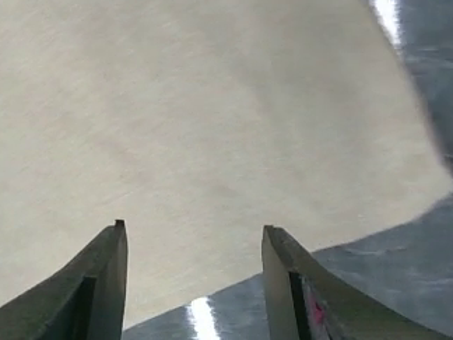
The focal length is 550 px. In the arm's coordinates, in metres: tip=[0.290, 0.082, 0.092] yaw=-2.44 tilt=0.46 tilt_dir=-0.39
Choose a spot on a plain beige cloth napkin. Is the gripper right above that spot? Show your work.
Plain beige cloth napkin: at (38, 34)
Going straight down, the gripper lands at: (241, 126)
Gap right in the picture ≈ -0.082 m
Gap up in the picture ≈ 0.034 m
Picture right, in the arm's axes = (cos(yaw), sin(yaw)) = (cos(-2.44), sin(-2.44)) = (-0.764, -0.645)
Picture up, in the arm's axes = (-sin(yaw), cos(yaw)) = (0.645, -0.764)
Move = gap right * picture right + gap up * picture up = -0.082 * (-0.764, -0.645) + 0.034 * (0.645, -0.764) = (0.085, 0.027) m
Goal = tip + move = (0.290, 0.082) + (0.085, 0.027) = (0.375, 0.109) m
Length of the move = sqrt(0.085^2 + 0.027^2) = 0.089 m
Lined up (within 0.02 m)? 0.089 >= 0.02, so no
